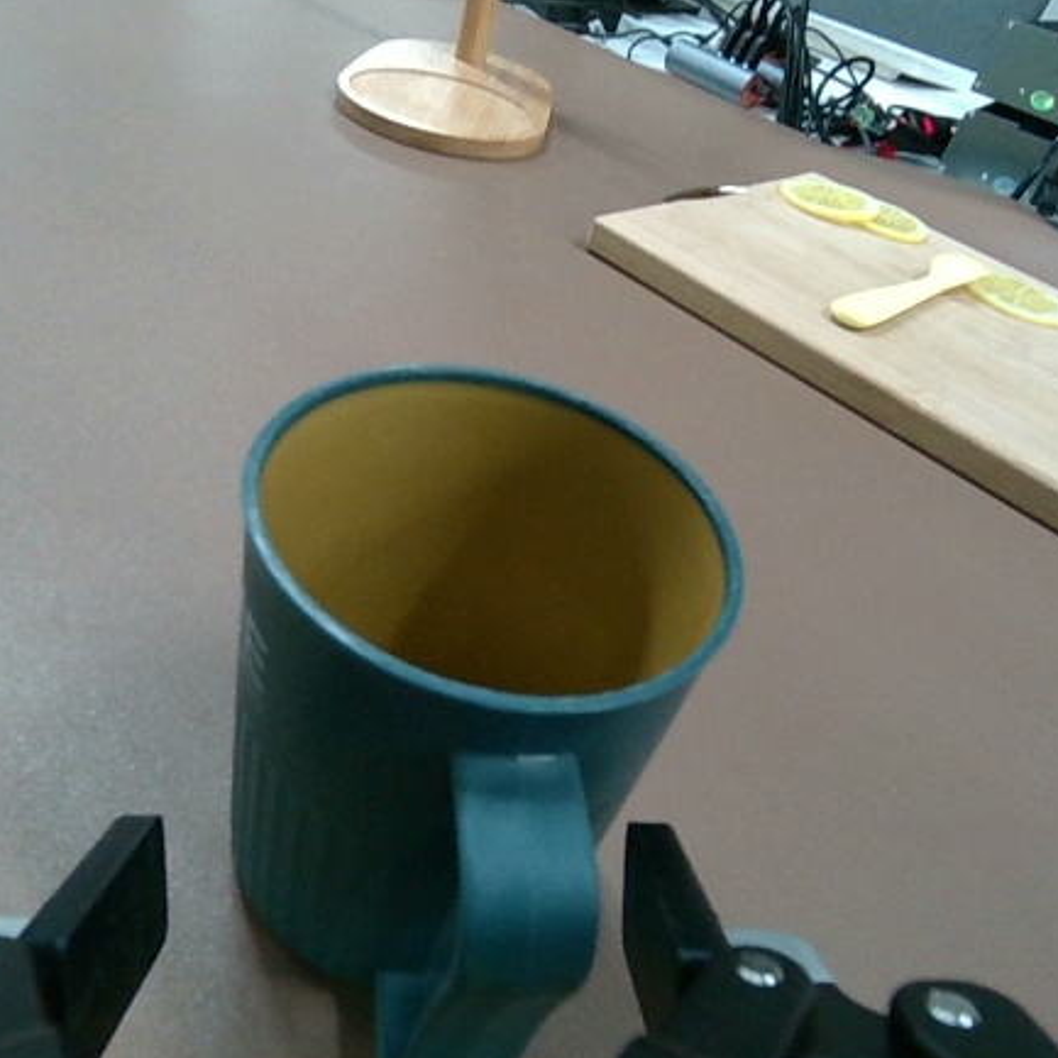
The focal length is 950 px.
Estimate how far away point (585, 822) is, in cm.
12.3
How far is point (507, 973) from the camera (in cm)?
11.7
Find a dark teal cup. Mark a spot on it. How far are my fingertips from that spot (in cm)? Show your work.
Where the fingertips would meet: pixel (395, 886), depth ≈ 16.4 cm
Dark teal cup: pixel (492, 580), depth ≈ 21.2 cm
Ahead = object depth - fingertip depth = 21.2 - 16.4 = 4.8 cm
Right of the fingertips ≈ 1.9 cm
Down from the fingertips ≈ -5.1 cm
Straight-line distance = √(ahead² + right² + down²) = √(4.8² + 1.9² + (-5.1)²) = 7.3 cm
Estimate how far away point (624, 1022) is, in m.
0.191
